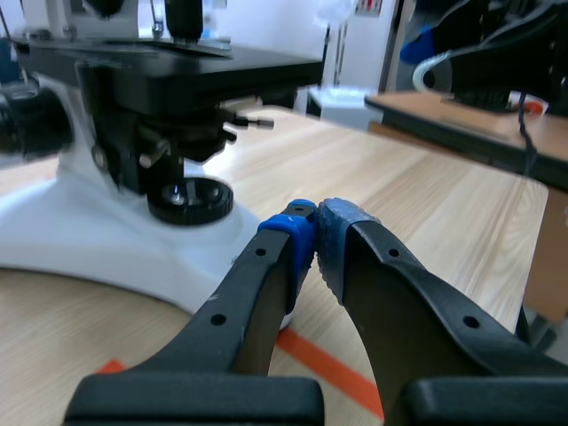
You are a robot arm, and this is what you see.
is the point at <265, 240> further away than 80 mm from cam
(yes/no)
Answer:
yes
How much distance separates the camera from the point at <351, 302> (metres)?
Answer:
about 0.11 m
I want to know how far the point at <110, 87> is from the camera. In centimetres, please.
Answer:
about 16 cm
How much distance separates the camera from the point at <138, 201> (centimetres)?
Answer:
about 27 cm
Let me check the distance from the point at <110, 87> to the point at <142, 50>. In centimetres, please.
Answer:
about 6 cm
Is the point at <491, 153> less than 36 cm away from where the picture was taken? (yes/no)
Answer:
no
